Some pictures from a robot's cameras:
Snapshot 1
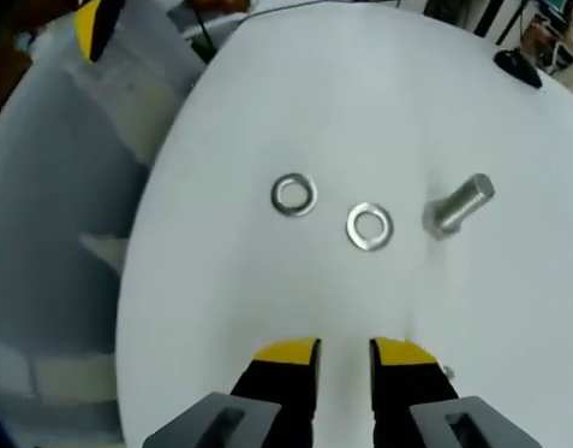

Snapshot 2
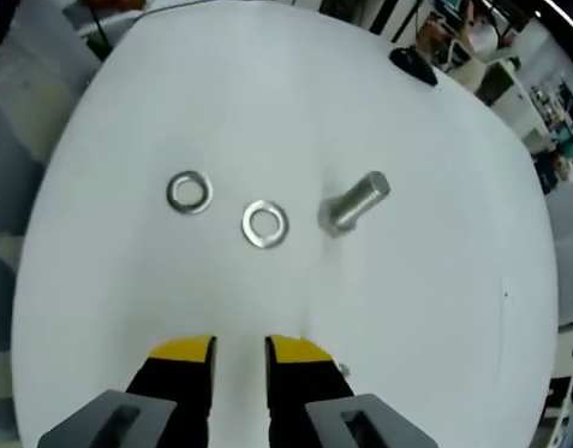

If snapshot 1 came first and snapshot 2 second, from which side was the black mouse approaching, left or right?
right

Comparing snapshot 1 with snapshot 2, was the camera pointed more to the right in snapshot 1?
no

